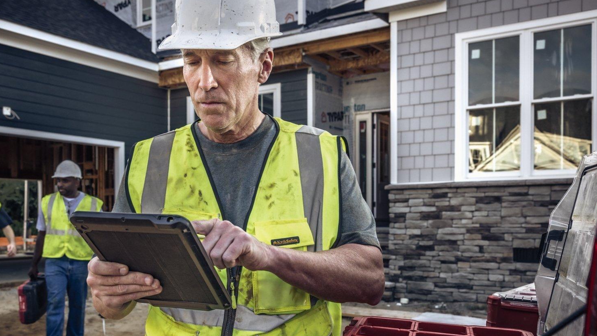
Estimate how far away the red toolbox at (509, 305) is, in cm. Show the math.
Edges: (533, 282), (533, 335)
Real span ≈ 24.3 cm
Span in the image = 335 - 282 = 53 px
Focal length ≈ 540 px
Depth = focal length · real span / span in the image = 540 · 24.3 / 53 = 247.6 cm
